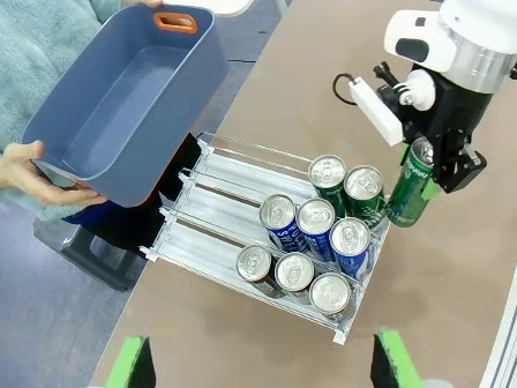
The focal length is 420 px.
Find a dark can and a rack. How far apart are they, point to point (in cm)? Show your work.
Dark can: pixel (278, 208), depth ≈ 55.4 cm
Rack: pixel (211, 221), depth ≈ 72.8 cm
Difference across the image ≈ 11.4 cm
Depth difference = 72.8 - 55.4 = 17.4 cm
Total distance = √(difference across the image² + depth difference²) = √(11.4² + 17.4²) = 20.8 cm
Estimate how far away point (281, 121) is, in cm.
77.9
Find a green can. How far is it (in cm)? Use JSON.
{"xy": [414, 188], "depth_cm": 49.3}
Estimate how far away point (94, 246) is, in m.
1.711
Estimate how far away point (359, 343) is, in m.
0.592
